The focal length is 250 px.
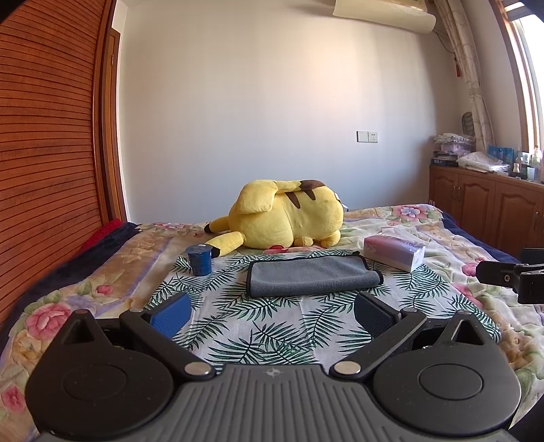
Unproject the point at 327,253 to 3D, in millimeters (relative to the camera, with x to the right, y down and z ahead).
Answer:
(149, 51, 699)

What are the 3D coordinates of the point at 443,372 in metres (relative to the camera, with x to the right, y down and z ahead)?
(0.046, 0.037, 0.050)

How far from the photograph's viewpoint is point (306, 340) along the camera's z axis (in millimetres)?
371

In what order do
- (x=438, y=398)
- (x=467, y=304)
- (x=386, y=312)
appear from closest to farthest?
(x=438, y=398) < (x=386, y=312) < (x=467, y=304)

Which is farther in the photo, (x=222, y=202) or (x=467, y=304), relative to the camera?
(x=222, y=202)

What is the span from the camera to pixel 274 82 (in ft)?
5.141

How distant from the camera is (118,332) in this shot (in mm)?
80

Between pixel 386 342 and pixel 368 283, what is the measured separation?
465mm

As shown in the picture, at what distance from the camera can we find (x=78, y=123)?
61.8 cm

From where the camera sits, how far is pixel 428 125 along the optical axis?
163.9 cm

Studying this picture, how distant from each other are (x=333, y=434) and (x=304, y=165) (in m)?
1.814

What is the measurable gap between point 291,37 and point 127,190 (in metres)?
1.732

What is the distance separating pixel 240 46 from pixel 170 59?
541 millimetres

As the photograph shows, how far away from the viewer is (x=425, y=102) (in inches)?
62.25

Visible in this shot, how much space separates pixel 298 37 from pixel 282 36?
4.88 inches

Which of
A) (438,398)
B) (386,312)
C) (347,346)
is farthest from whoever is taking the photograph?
(347,346)

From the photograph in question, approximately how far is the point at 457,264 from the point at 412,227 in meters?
0.347

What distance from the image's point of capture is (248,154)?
67.92 inches

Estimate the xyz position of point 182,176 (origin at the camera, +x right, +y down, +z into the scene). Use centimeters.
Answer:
(-68.0, -43.4, 175.4)

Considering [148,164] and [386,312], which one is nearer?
[386,312]

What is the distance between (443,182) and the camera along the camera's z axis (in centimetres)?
159.0

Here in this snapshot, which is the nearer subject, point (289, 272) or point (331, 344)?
point (331, 344)

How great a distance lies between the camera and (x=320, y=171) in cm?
177.3
